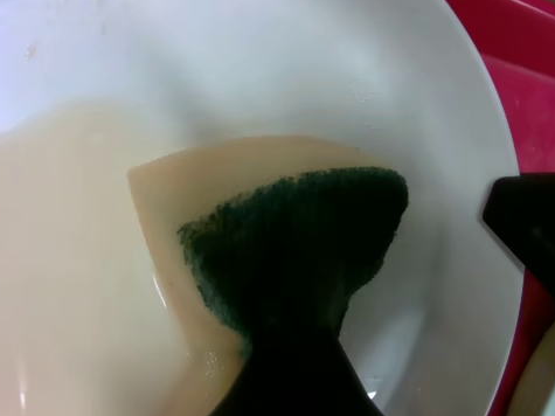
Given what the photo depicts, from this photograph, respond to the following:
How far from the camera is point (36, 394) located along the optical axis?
0.090 metres

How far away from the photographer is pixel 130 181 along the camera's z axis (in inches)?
3.81

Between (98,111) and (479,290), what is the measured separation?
0.455ft

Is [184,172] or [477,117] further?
[477,117]

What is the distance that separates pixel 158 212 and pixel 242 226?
23 mm

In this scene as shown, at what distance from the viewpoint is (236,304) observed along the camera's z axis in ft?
0.291

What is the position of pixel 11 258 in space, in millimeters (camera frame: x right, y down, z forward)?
(-59, 11, 87)

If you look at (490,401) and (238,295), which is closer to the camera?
(238,295)

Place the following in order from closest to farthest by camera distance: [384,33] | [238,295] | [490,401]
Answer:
[238,295], [384,33], [490,401]

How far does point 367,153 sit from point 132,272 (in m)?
0.078

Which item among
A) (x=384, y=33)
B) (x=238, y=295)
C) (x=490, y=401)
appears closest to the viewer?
(x=238, y=295)

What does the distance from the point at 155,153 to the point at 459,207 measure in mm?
102

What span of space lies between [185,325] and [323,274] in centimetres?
4.2

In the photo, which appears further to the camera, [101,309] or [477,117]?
[477,117]

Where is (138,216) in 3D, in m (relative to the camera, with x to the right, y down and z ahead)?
(-0.035, 0.002, 0.099)

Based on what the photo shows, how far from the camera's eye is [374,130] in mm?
121

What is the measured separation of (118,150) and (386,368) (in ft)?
0.378

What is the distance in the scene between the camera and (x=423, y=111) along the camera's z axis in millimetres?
122

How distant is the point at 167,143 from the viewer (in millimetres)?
98

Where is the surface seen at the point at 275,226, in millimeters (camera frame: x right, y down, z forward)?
(0, 4, 90)

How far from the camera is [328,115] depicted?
11.6 centimetres

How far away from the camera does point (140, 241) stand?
0.100 metres

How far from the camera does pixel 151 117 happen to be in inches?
3.73
